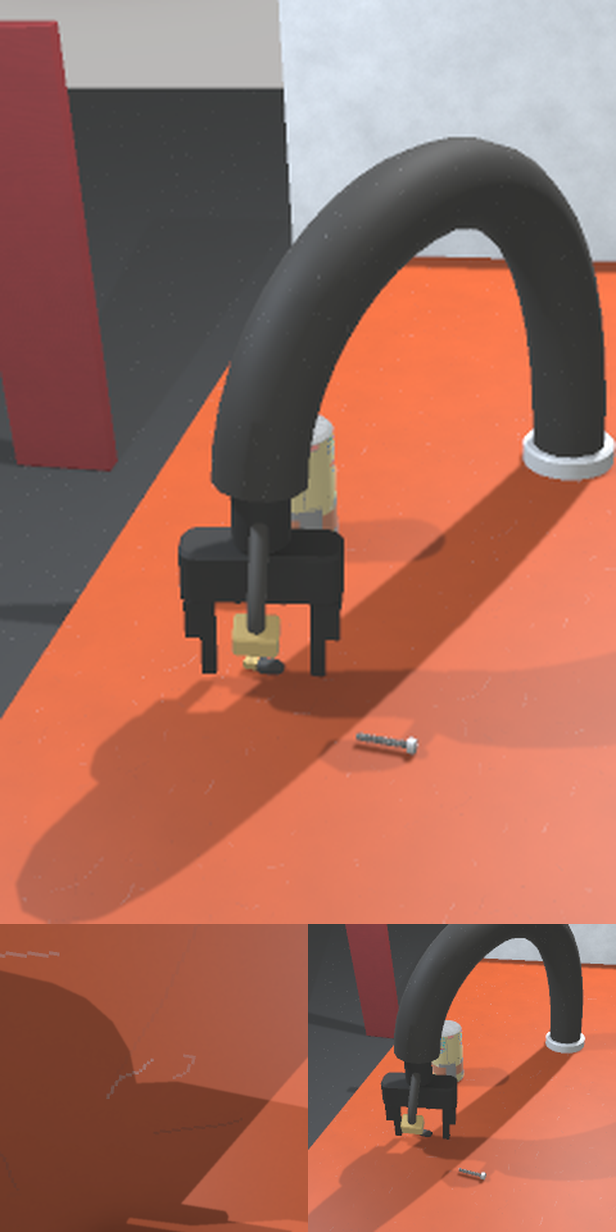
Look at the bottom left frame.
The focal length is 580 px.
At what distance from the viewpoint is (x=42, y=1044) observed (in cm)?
8.4

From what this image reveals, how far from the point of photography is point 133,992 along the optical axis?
0.08m

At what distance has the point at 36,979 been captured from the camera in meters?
0.08

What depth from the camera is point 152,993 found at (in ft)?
0.27

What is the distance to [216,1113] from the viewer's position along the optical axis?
8.9cm

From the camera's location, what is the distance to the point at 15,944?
7.7 centimetres

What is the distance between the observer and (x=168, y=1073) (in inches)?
3.39

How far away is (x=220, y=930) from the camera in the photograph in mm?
77
